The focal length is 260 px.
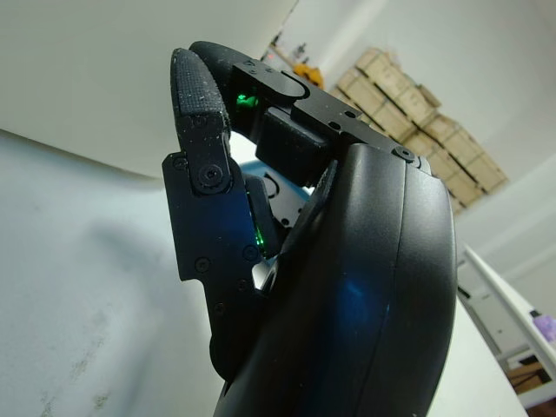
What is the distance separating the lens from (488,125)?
7.901ft

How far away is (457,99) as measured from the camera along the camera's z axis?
2.35 metres

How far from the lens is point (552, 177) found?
225.8cm
